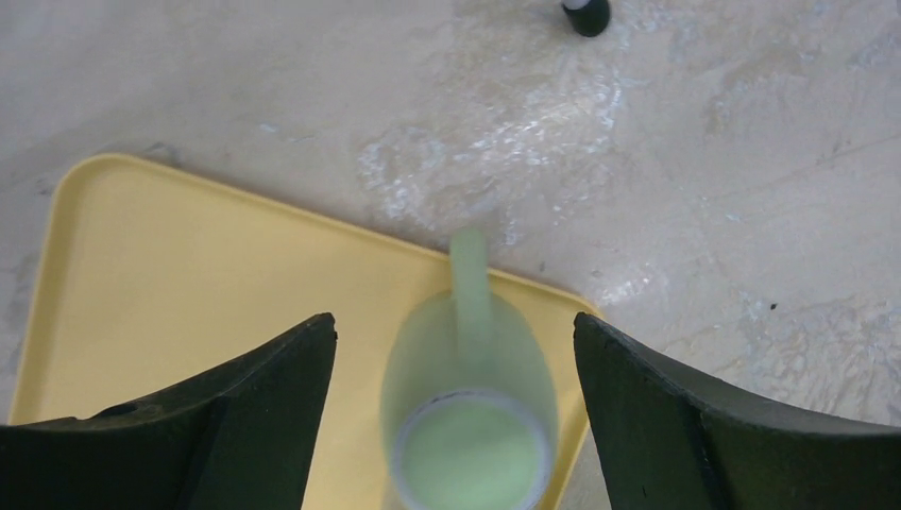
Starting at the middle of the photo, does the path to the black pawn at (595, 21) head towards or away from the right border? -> towards
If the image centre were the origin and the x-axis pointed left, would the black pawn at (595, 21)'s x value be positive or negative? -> negative
